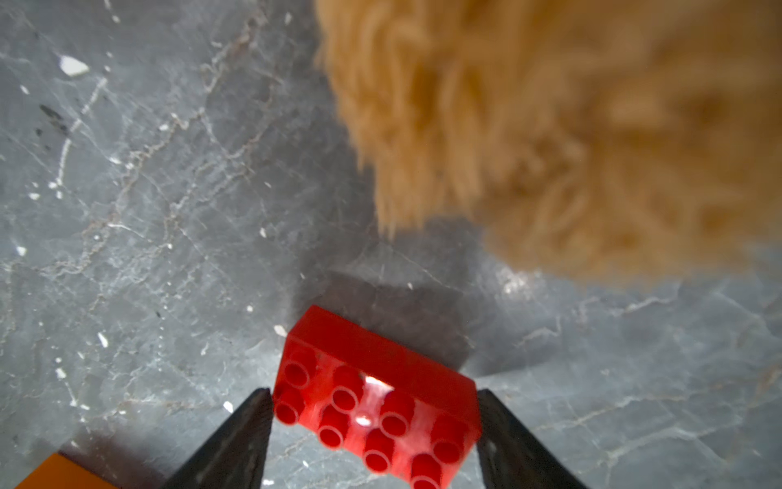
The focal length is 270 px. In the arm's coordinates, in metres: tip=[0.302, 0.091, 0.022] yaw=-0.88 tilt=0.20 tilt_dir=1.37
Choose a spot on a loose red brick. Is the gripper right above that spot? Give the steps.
Loose red brick: at (380, 359)
Spot straight below the gripper: (379, 401)
Gap right in the picture ≈ 0.000 m
Gap up in the picture ≈ 0.016 m
Picture right, in the arm's axes = (cos(yaw), sin(yaw)) = (cos(-0.88), sin(-0.88)) = (0.637, -0.771)
Picture up, in the arm's axes = (-sin(yaw), cos(yaw)) = (0.771, 0.637)
Move = gap right × picture right + gap up × picture up = 0.000 × (0.637, -0.771) + 0.016 × (0.771, 0.637) = (0.012, 0.010) m
New position = tip + move = (0.302, 0.091) + (0.012, 0.010) = (0.314, 0.101) m
Length of the move = √(0.012² + 0.010²) = 0.016 m
Lined up (within 0.02 m)? 0.016 < 0.02, so yes
